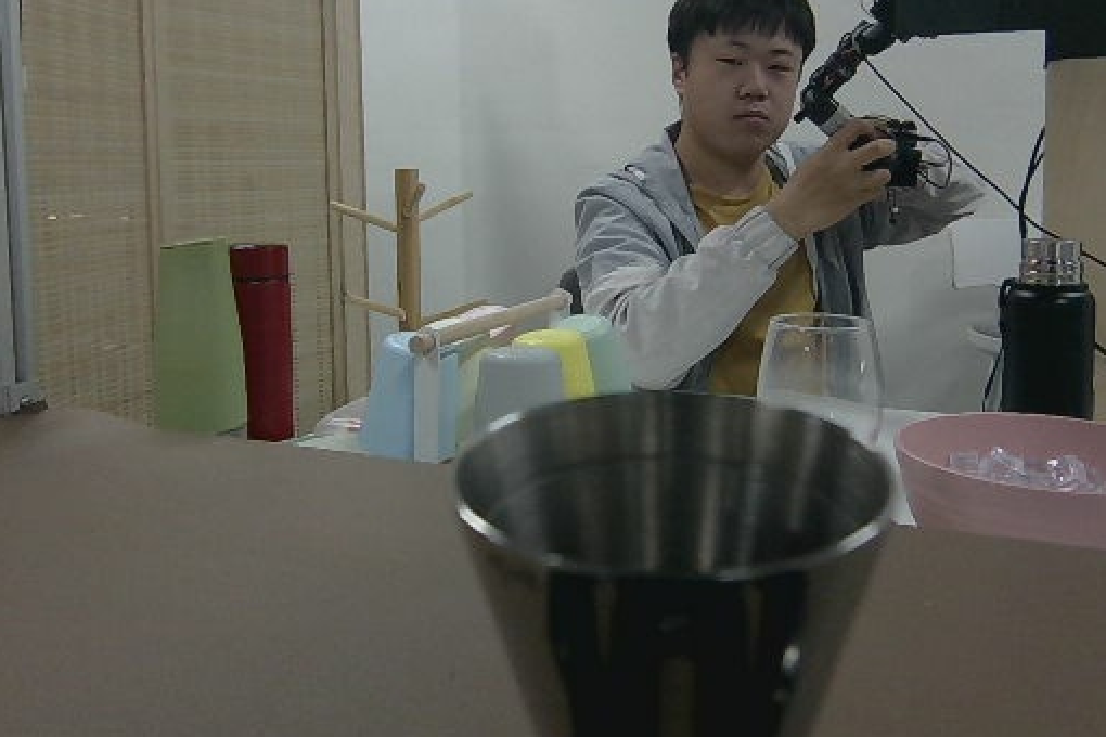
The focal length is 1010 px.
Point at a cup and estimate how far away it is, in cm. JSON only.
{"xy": [656, 601], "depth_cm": 19.3}
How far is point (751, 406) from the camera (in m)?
0.261
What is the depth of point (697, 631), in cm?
19.4
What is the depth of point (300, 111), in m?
1.852
